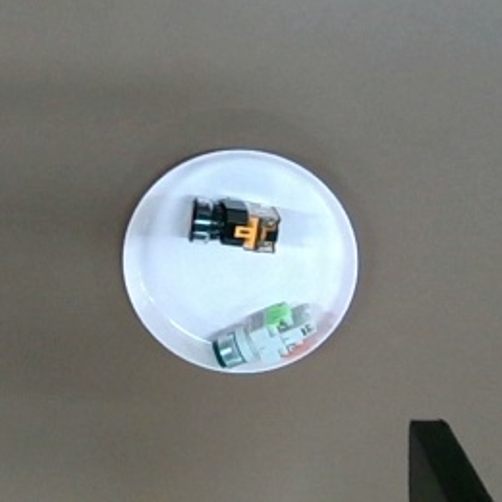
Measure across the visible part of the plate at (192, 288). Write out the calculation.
True size ≈ 18.4 cm
Edges: (124, 260), (356, 260)
Size in the image = 356 - 124 = 232 px
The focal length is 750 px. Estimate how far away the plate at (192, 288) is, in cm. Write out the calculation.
Depth = focal length × true size / size in the image = 750 × 18.4 / 232 = 59.5 cm
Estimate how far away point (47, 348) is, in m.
0.627
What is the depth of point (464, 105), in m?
0.575
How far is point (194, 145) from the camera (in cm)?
58.9
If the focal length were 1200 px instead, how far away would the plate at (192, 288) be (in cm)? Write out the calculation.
Depth = focal length × true size / size in the image = 1200 × 18.4 / 232 = 95.2 cm
